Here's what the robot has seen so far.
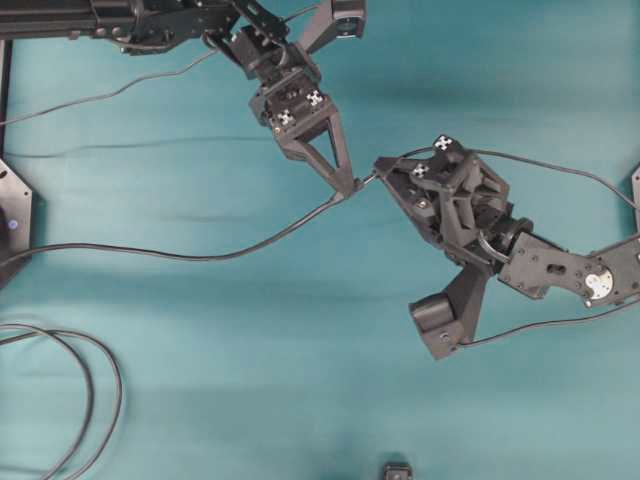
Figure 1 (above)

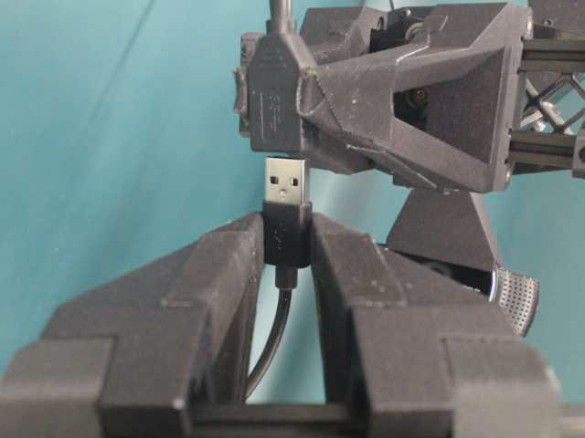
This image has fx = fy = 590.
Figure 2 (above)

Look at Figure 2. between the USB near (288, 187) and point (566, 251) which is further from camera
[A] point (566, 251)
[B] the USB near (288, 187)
[A] point (566, 251)

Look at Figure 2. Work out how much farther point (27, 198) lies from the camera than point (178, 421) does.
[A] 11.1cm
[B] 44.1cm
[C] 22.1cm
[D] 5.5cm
[C] 22.1cm

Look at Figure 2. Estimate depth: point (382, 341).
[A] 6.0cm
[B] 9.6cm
[A] 6.0cm

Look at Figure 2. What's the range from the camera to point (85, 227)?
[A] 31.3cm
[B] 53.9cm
[A] 31.3cm

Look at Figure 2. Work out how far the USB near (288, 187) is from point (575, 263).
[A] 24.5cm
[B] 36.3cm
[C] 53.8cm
[C] 53.8cm

